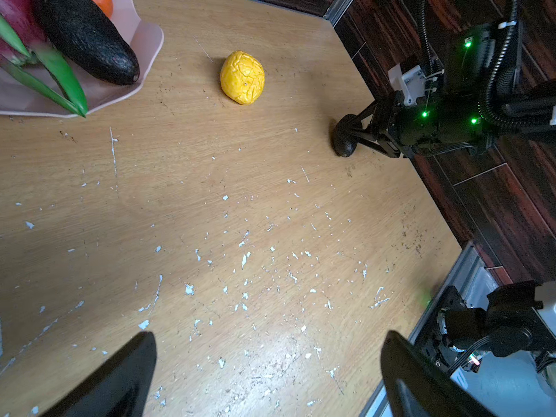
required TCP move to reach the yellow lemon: 2.6 cm to the left; 10.2 cm up; 32.4 cm forward
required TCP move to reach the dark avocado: 14.9 cm to the left; 12.6 cm up; 17.0 cm forward
